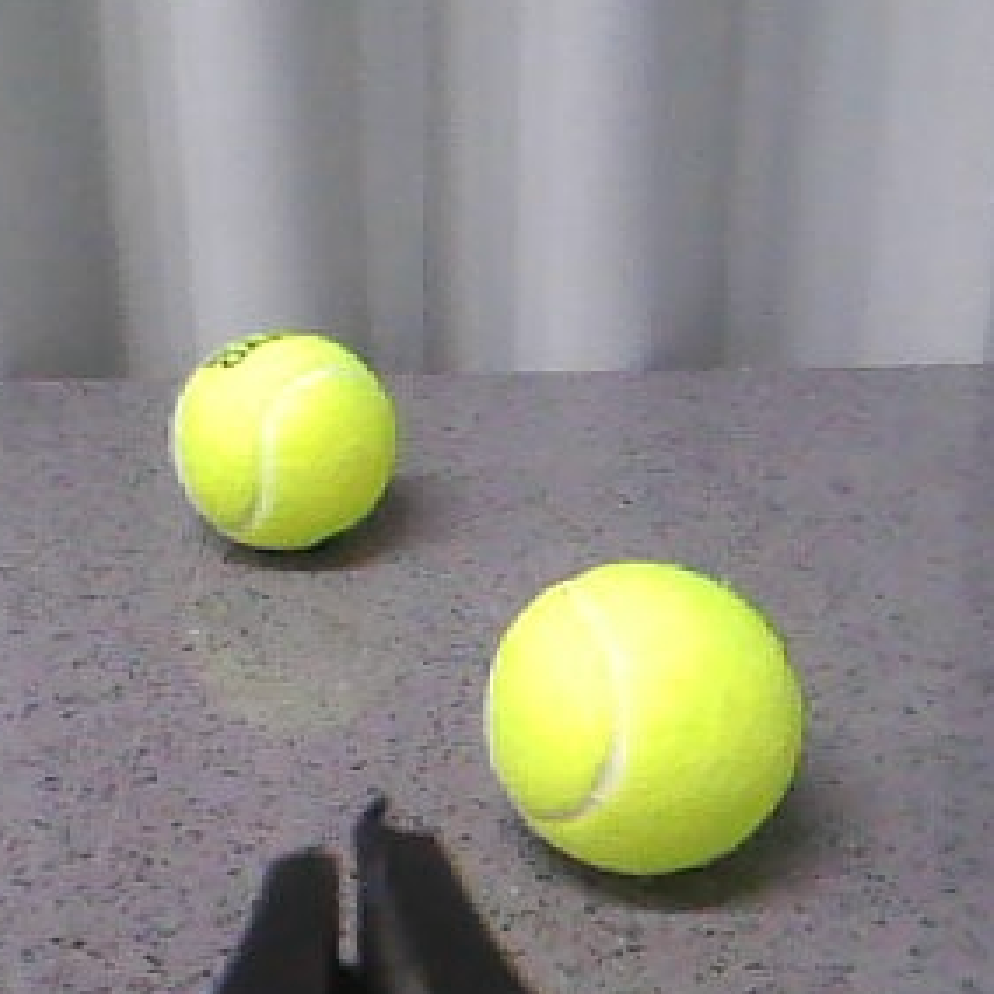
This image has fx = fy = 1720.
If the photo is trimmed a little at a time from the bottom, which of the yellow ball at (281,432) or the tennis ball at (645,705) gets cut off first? the tennis ball
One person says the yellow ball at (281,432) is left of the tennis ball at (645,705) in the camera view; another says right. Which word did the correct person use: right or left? left
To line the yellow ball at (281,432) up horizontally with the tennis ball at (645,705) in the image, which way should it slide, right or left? right
